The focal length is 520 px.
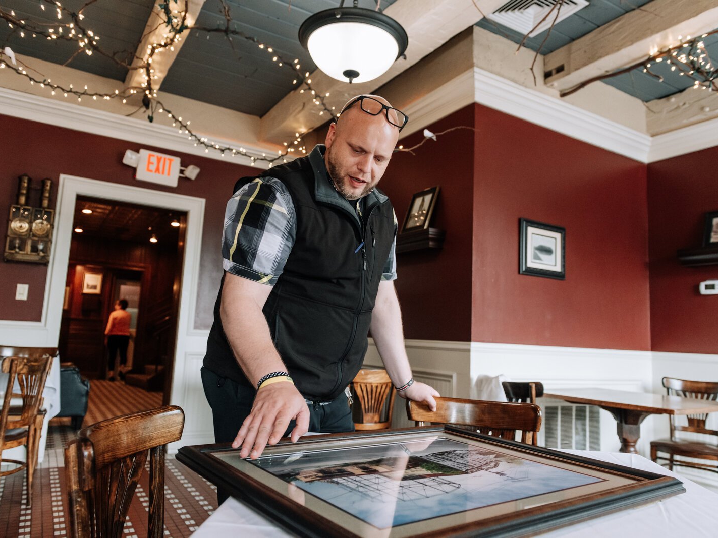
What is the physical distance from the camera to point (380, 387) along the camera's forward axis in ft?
10.9

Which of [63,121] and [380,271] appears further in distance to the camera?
[63,121]

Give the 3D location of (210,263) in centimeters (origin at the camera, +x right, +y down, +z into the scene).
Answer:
(-143, -5, 498)

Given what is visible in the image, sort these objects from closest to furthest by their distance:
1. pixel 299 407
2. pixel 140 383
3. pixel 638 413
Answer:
pixel 299 407, pixel 638 413, pixel 140 383

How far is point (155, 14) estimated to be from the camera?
341 centimetres

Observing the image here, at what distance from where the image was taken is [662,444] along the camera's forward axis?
11.2 ft

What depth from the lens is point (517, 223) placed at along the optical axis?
3.66 metres

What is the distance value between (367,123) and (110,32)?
3.44 metres

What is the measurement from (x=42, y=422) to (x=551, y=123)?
13.8 feet

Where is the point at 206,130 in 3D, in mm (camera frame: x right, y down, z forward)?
(-1475, -1340, 5000)

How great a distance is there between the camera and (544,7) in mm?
3306

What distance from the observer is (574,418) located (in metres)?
3.64

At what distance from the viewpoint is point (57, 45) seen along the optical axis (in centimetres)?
408

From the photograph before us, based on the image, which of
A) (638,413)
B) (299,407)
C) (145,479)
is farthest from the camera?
(145,479)

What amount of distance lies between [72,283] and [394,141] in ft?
36.0

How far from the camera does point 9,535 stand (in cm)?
257

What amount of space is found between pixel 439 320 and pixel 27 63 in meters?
3.98

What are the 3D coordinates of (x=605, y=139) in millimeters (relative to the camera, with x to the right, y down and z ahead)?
(2033, -1069, 4251)

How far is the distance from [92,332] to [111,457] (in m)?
10.9

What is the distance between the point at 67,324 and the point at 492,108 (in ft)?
31.8

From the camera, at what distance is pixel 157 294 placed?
35.2 feet

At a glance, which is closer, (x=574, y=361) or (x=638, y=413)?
(x=638, y=413)

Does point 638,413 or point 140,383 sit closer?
point 638,413
